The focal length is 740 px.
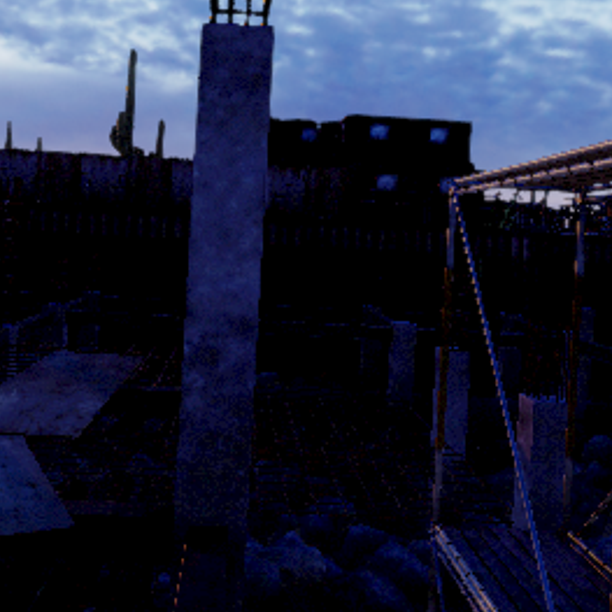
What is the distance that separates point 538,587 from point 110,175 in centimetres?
2826

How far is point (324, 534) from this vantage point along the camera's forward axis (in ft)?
56.7

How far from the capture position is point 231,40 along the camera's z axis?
594 cm

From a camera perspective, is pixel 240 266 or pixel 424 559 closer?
pixel 240 266

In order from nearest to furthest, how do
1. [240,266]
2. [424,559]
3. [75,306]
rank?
[240,266], [424,559], [75,306]

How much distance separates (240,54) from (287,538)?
37.6ft

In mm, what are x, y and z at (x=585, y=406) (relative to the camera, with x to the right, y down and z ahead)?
(7924, 2731, 22368)

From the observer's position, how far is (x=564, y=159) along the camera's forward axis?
5.67m

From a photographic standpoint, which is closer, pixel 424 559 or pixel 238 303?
pixel 238 303

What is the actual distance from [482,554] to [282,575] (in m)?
4.84

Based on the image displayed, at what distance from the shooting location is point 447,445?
54.3 ft

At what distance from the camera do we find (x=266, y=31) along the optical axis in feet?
19.6

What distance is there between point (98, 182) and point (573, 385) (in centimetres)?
2713

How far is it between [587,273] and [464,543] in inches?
1191

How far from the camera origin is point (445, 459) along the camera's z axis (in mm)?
16908

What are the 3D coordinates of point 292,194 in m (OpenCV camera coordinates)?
(-0.71, -5.13, 33.02)

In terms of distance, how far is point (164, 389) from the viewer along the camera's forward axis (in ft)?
37.4

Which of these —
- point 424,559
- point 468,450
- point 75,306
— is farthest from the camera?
point 468,450

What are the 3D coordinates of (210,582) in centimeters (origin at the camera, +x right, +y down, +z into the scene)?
(-68, 188, 533)

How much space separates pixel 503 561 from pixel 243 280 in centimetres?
428

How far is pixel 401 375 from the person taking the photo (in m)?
21.8

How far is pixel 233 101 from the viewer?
6.00m
